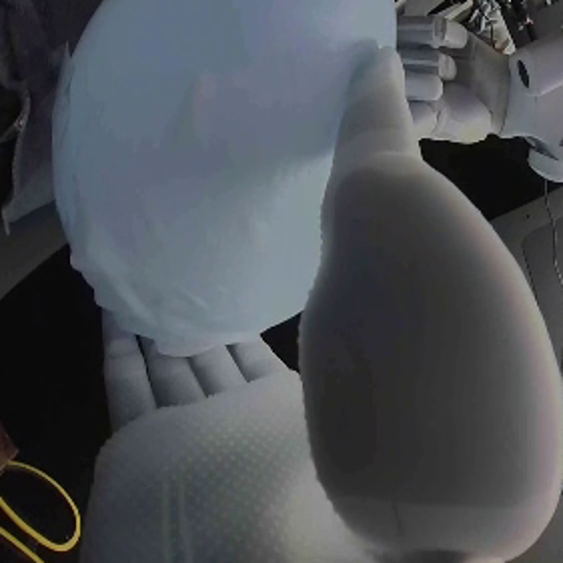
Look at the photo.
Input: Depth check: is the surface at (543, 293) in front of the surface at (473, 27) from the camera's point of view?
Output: no
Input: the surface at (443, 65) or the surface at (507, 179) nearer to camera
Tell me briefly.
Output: The surface at (443, 65), by the look of it.
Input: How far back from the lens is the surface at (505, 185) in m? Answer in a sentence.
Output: The surface at (505, 185) sits about 1.90 m away.
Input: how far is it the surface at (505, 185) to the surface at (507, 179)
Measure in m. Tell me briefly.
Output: Around 0.05 m.
